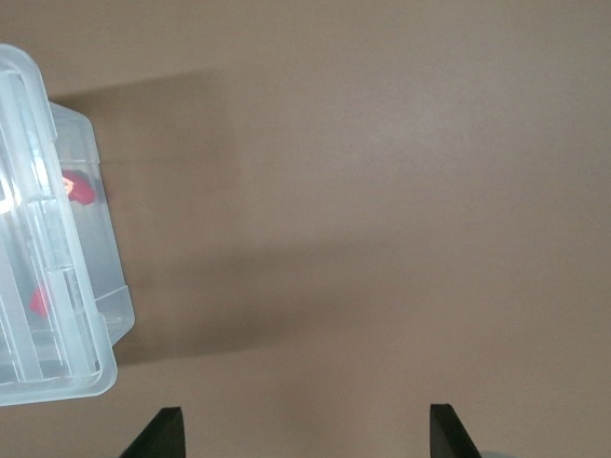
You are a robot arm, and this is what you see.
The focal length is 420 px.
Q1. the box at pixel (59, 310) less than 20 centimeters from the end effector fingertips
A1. no

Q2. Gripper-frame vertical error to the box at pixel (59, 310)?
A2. 3.5 centimeters down

